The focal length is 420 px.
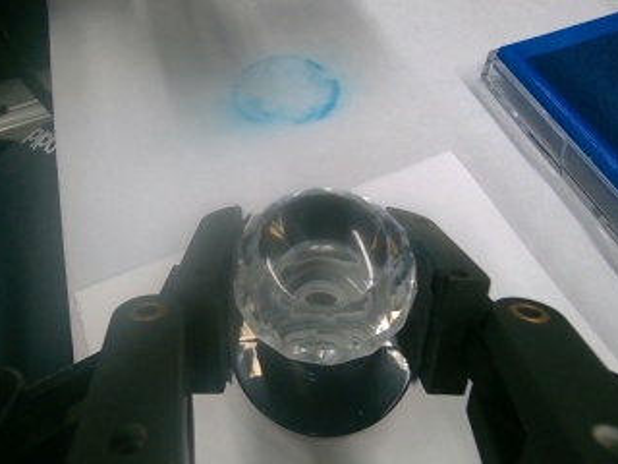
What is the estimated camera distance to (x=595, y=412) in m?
0.052

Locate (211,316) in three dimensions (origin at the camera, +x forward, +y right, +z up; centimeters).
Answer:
(7.3, -1.7, -1.5)

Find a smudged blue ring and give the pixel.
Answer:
(286, 91)

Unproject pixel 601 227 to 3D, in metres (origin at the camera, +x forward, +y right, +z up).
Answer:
(0.150, 0.100, 0.002)

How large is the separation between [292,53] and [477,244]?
4.89 inches

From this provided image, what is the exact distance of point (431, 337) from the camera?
8.1 centimetres

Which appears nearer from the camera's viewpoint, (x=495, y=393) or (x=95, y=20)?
(x=495, y=393)

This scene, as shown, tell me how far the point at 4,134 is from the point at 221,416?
1276 millimetres

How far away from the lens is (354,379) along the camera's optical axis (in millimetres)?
92

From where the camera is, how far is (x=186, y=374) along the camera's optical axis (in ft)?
0.194

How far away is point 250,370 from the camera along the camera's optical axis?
0.092 m

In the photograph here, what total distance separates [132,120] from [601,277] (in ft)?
0.629

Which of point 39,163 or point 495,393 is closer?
point 495,393

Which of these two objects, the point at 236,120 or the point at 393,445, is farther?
the point at 236,120

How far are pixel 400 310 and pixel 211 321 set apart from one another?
35 millimetres

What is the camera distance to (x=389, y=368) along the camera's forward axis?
92 millimetres

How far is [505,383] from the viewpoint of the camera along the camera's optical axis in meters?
0.064

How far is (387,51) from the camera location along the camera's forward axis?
20.0 centimetres
